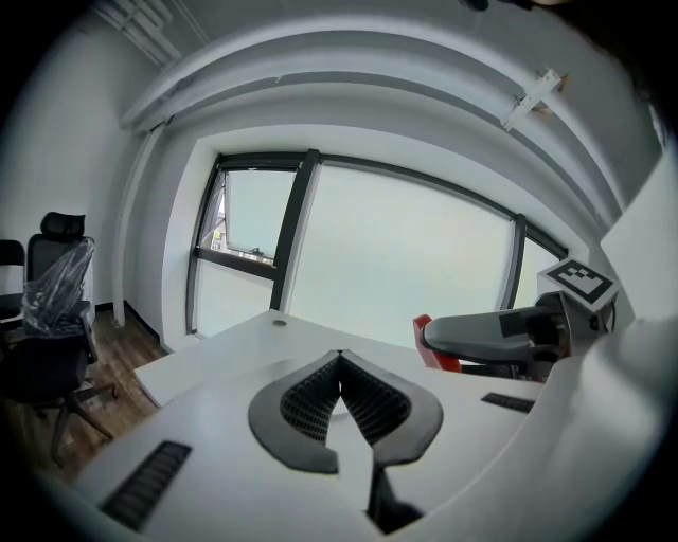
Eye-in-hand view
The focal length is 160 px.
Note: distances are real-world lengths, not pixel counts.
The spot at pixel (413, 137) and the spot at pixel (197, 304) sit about 204.7 cm from each other.
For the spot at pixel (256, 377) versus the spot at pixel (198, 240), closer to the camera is the spot at pixel (256, 377).
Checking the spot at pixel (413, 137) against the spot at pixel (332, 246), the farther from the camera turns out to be the spot at pixel (332, 246).
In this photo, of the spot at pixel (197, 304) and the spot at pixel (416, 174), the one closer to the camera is the spot at pixel (416, 174).
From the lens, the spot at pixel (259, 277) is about 108.4 cm away.
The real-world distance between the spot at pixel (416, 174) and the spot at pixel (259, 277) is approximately 132.1 cm.
